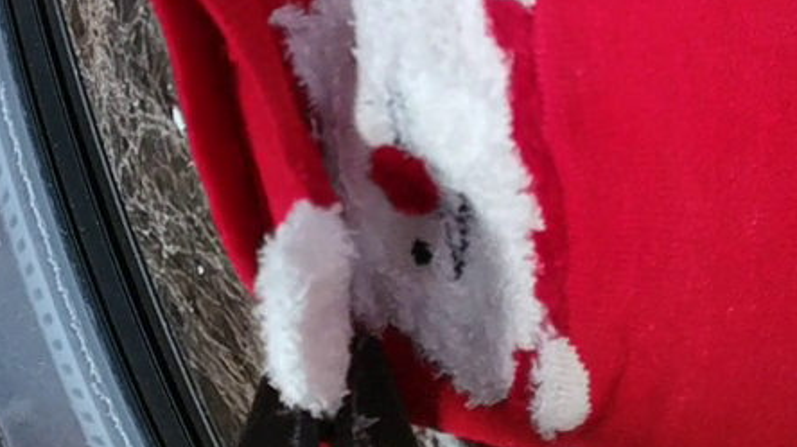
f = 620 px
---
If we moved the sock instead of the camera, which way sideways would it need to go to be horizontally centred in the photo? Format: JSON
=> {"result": "left"}
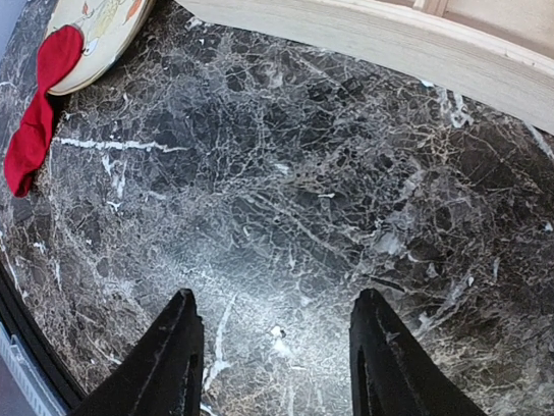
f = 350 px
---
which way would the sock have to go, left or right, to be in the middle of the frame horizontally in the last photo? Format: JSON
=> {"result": "right"}
